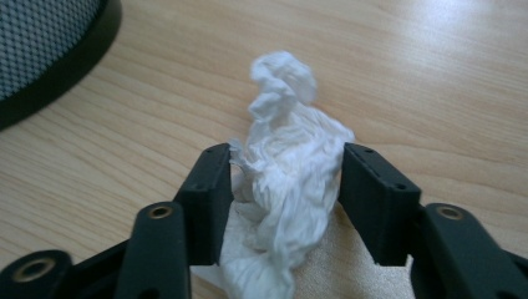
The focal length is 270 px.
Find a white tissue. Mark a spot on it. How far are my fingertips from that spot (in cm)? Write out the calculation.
Where the fingertips would meet: at (284, 165), depth ≈ 11.2 cm
White tissue: at (288, 160), depth ≈ 9.7 cm
Ahead = object depth - fingertip depth = 9.7 - 11.2 = -1.5 cm
Right of the fingertips ≈ 0.0 cm
Down from the fingertips ≈ -0.3 cm
Distance = √(ahead² + right² + down²) = √((-1.5)² + 0.0² + (-0.3)²) = 1.5 cm
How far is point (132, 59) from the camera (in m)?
0.168
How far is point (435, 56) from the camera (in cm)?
15.4
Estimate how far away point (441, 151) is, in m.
0.122
